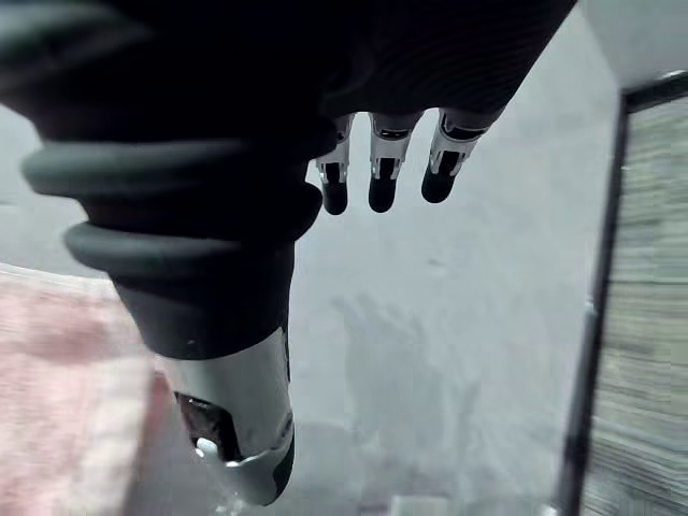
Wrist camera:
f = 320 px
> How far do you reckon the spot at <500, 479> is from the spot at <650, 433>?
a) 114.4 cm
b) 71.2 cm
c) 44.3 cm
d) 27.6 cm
d
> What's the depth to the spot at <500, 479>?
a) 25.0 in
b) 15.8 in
b
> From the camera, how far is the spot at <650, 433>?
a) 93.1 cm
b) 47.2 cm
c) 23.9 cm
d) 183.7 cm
b
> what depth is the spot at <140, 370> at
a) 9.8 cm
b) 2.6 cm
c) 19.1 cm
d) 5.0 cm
c
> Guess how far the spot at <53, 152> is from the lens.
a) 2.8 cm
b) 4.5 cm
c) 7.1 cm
b
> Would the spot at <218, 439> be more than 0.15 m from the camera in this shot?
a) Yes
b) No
b
